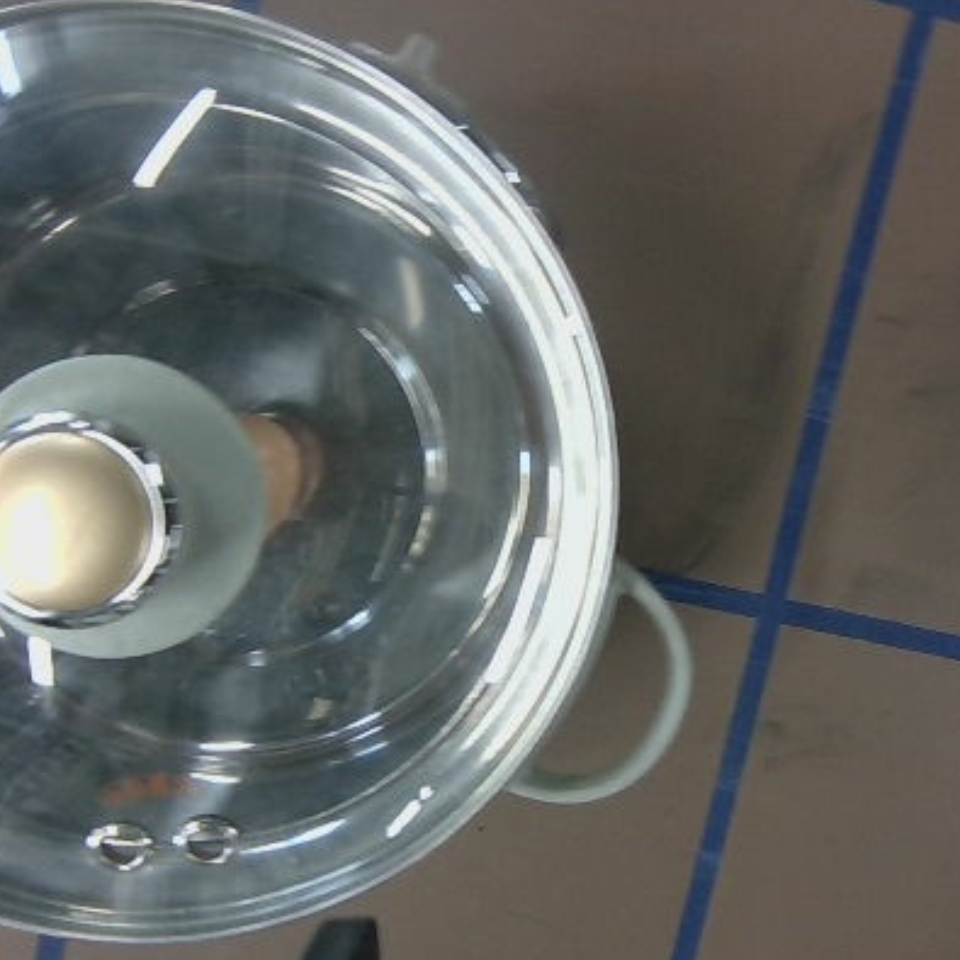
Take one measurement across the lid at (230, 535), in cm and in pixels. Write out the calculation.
True span ≈ 22.6 cm
Edges: (230, 13), (230, 929)
Span in pixels = 929 - 13 = 916 px
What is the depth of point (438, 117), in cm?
27.0
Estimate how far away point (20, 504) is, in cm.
21.0
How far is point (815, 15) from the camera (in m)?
0.401
